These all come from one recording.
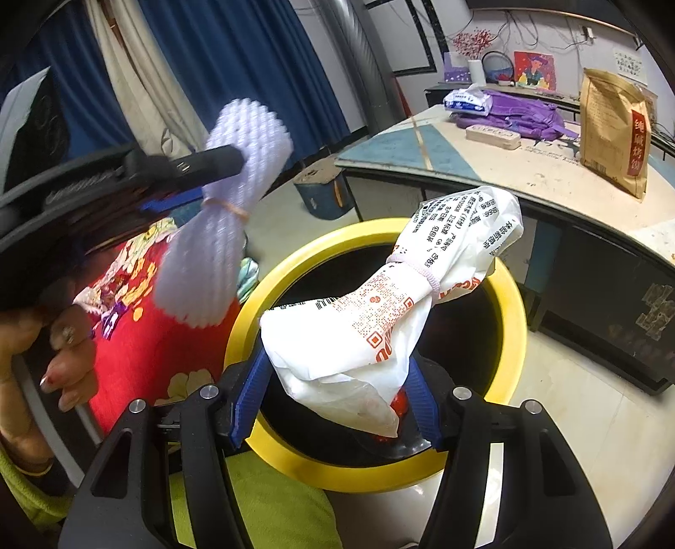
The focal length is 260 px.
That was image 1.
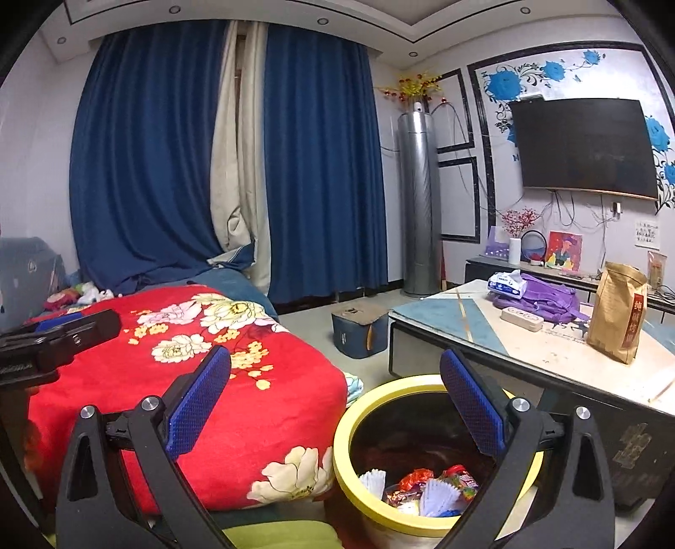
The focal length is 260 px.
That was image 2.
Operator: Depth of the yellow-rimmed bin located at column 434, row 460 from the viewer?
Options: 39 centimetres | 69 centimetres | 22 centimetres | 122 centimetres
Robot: 39 centimetres
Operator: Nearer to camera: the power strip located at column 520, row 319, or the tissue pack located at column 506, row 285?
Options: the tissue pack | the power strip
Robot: the power strip
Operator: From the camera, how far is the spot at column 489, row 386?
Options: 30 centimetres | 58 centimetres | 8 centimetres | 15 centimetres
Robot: 8 centimetres
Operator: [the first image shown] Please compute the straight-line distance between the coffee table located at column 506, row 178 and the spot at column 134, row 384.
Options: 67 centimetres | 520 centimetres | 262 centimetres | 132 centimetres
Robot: 67 centimetres
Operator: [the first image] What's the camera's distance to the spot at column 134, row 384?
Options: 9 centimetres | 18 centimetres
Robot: 18 centimetres
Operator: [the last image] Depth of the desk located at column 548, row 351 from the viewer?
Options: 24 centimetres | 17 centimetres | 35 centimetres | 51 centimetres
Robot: 51 centimetres
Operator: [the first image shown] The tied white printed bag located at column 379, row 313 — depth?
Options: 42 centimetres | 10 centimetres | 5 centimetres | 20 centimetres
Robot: 10 centimetres
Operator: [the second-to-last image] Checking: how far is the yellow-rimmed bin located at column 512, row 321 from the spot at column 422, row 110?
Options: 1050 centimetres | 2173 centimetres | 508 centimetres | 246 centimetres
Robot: 246 centimetres
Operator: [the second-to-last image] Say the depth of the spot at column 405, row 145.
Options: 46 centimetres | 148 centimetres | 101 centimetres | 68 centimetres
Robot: 68 centimetres
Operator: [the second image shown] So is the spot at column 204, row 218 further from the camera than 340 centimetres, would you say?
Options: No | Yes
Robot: No
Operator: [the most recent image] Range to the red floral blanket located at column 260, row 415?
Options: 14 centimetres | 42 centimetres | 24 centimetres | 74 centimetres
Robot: 24 centimetres
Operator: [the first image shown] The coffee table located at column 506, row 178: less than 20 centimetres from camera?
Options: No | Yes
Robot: No
